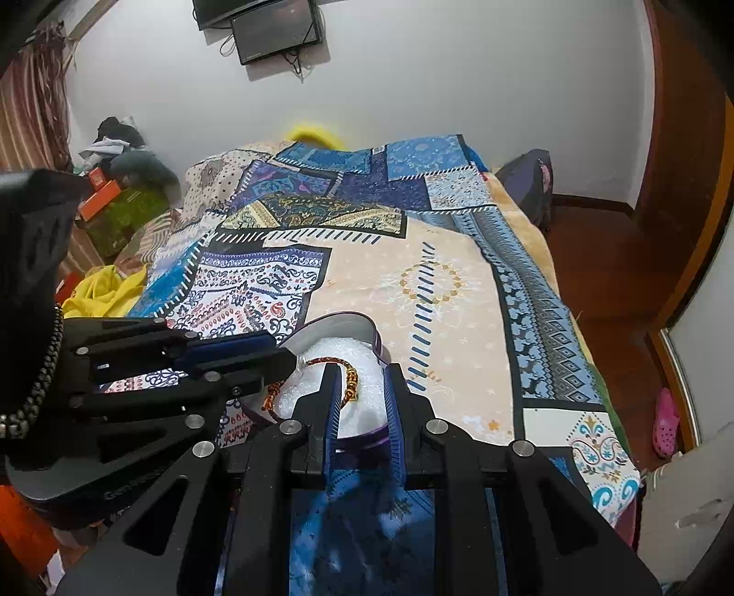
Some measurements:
### For this image, determine the depth of pixel (255, 272).
A. 203 mm
B. 285 mm
B

### For this image, determine the depth of pixel (198, 325).
A. 396 mm
B. 256 mm
C. 948 mm
D. 612 mm
B

### For this image, determine the depth of pixel (356, 226).
A. 311 mm
B. 1098 mm
C. 584 mm
D. 2064 mm
A

### For this image, determine the depth of pixel (239, 316).
A. 931 mm
B. 487 mm
C. 254 mm
D. 133 mm
C

